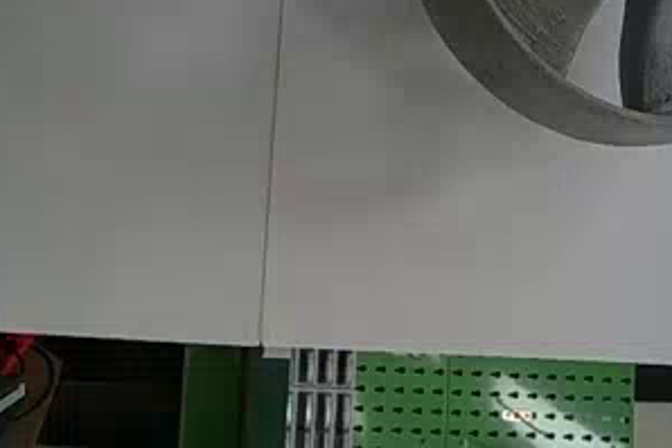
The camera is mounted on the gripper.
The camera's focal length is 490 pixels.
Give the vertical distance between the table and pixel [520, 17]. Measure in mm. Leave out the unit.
96
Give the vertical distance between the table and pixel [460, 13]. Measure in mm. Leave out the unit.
117
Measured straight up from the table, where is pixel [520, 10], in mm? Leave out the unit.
96
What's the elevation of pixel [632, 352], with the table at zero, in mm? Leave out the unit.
0
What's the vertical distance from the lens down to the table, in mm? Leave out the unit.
352
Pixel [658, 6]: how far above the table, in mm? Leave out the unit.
94
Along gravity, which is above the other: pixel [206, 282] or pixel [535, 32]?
pixel [535, 32]
